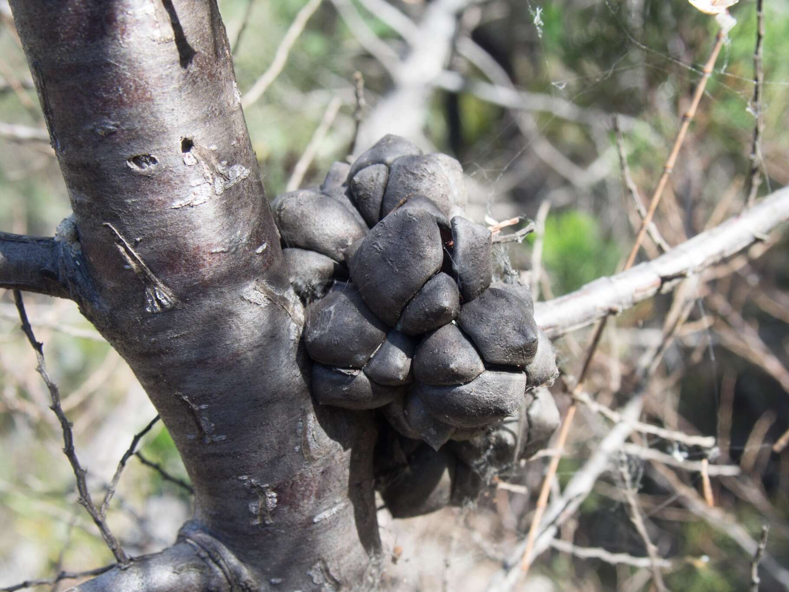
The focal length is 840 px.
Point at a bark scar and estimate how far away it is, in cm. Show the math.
Position in the image: (147, 277)
Edges: (106, 222), (169, 309)
Size in the image = sqrt((169 - 106)**2 + (309 - 222)**2) = 107 px
Real size ~ 1.4 cm
Depth = focal length * real size / size in the image = 840 * 1.4 / 107 = 11.0 cm
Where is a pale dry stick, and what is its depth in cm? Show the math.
Position in the image: (629, 264)
Edges: (522, 566), (722, 33)
Size in the image = sqrt((722 - 522)**2 + (566 - 33)**2) = 569 px
Real size ~ 10.6 cm
Depth = focal length * real size / size in the image = 840 * 10.6 / 569 = 15.6 cm
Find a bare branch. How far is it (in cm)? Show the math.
Position in the image: (69, 439)
Edges: (13, 292), (120, 562)
Size in the image = sqrt((120 - 13)**2 + (562 - 292)**2) = 290 px
Real size ~ 4.0 cm
Depth = focal length * real size / size in the image = 840 * 4.0 / 290 = 11.6 cm
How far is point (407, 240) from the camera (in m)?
0.113
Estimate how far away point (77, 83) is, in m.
0.098
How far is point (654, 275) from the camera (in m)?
0.148
